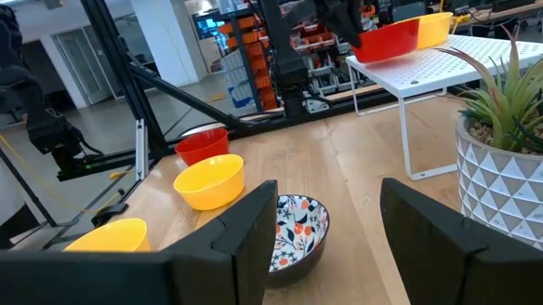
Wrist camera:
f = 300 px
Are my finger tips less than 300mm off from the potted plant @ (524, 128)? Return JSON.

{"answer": true}

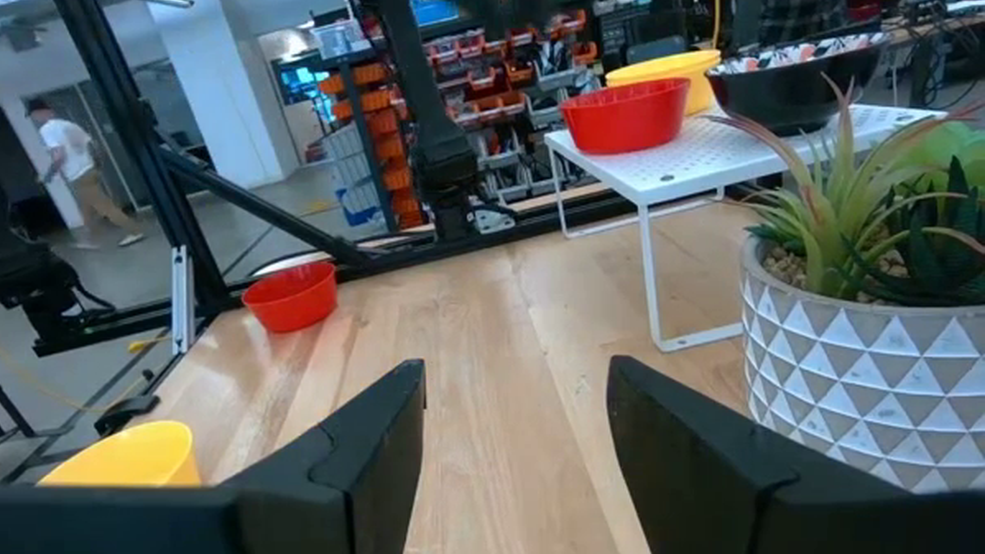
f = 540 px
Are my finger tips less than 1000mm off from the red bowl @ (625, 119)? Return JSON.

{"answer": true}

